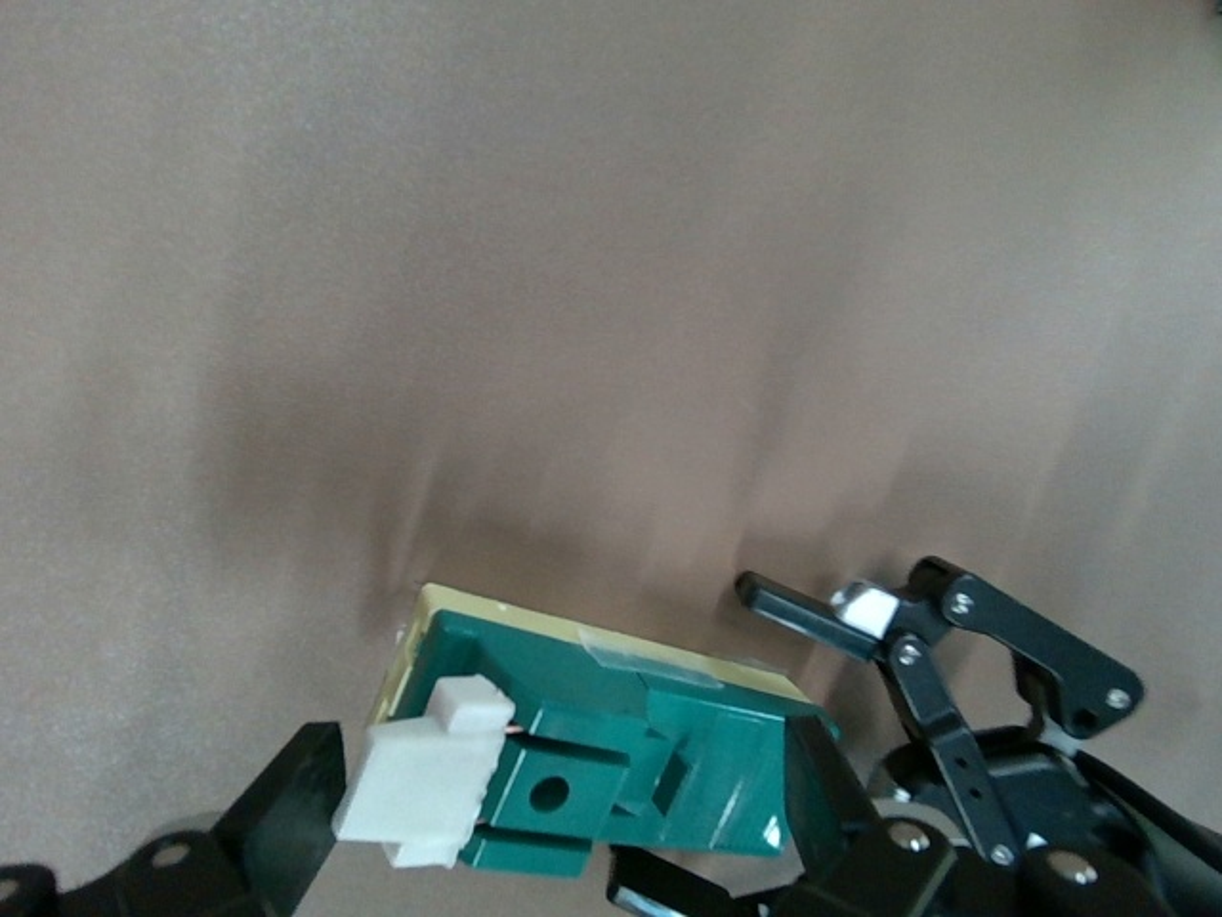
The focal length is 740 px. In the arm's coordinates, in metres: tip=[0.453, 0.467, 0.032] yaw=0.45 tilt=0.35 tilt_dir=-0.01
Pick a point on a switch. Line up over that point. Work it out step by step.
Switch: pixel (629, 755)
Going straight down, the gripper lands at: (566, 730)
Offset right in the image ~ 0.012 m
Offset up in the image ~ -0.005 m
Image right, in the arm's axes = (cos(yaw), sin(yaw)) = (cos(0.45), sin(0.45)) = (0.900, 0.435)
Image up, in the arm's axes = (-sin(yaw), cos(yaw)) = (-0.435, 0.900)
Move = offset right * image right + offset up * image up = 0.012 * (0.900, 0.435) + (-0.005) * (-0.435, 0.900) = (0.013, 0.001) m
New position = tip + move = (0.453, 0.467) + (0.013, 0.001) = (0.466, 0.468) m
Length of the move = sqrt(0.013**2 + 0.001**2) = 0.013 m
Lined up before moving (within 0.02 m)? 0.013 < 0.02, so yes
